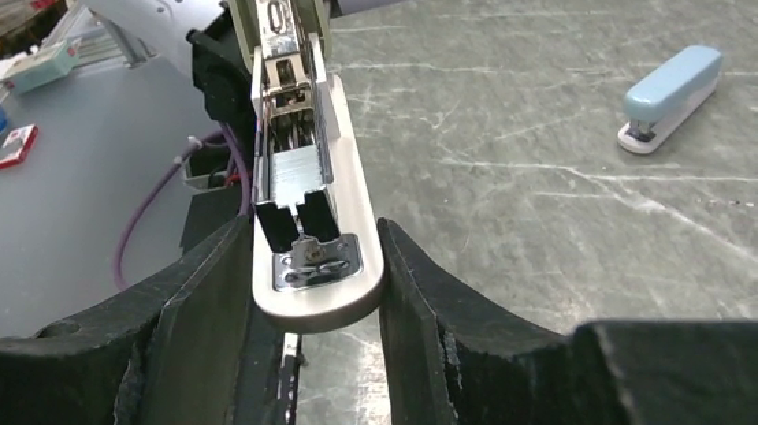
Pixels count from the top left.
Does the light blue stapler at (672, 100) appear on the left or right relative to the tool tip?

Right

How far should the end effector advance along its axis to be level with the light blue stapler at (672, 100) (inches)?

8.4 in

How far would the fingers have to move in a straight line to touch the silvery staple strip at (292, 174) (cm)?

3.5 cm

